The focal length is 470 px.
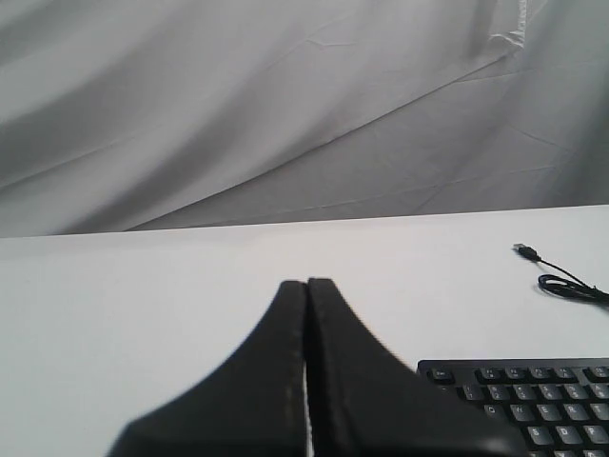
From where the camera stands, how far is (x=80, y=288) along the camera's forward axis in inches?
17.67

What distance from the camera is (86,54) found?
2.167 feet

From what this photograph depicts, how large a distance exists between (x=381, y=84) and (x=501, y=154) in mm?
228

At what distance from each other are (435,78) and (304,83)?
0.19m

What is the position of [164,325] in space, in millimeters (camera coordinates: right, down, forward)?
(-114, 97, 386)

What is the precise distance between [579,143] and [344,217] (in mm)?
375

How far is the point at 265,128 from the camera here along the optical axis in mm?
701

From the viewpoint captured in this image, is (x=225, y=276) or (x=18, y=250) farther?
(x=18, y=250)

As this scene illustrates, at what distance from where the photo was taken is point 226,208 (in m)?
0.77

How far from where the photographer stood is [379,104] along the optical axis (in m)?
0.69

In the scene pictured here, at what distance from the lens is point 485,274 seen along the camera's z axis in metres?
0.39

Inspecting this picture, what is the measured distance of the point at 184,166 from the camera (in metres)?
0.73

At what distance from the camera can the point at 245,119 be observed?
694 millimetres

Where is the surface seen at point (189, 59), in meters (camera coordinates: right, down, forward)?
(-0.157, -0.206, 0.656)

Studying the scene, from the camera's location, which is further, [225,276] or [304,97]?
[304,97]

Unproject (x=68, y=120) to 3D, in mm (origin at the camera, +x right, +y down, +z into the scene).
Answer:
(-346, -129, 700)

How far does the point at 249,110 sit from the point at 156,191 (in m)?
0.21

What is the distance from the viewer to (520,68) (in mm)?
673

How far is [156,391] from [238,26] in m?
0.48

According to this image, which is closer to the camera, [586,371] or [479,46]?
[586,371]

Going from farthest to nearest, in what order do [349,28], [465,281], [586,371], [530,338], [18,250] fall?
[349,28]
[18,250]
[465,281]
[530,338]
[586,371]

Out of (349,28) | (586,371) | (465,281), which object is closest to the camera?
(586,371)

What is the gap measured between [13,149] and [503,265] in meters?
0.70
